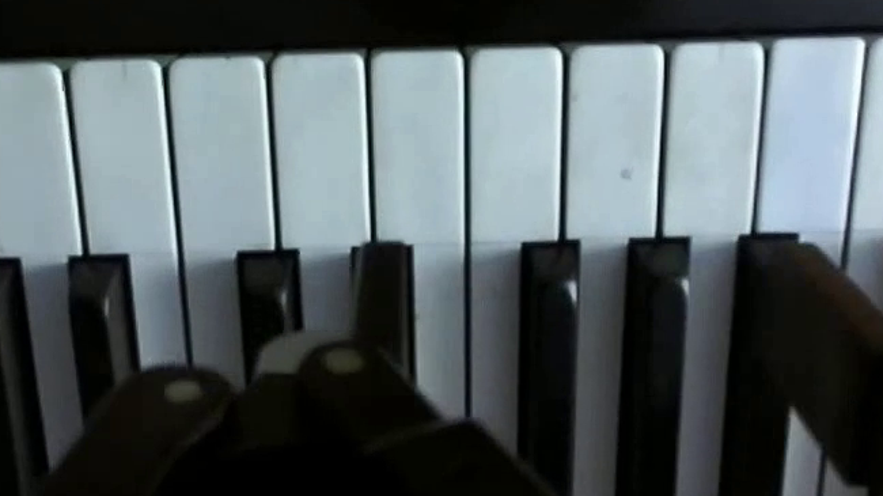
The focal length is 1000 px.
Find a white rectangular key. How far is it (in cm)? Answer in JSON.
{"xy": [413, 78], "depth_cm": 23.6}
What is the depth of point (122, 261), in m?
0.25
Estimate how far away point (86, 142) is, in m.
0.24
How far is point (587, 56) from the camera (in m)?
0.23
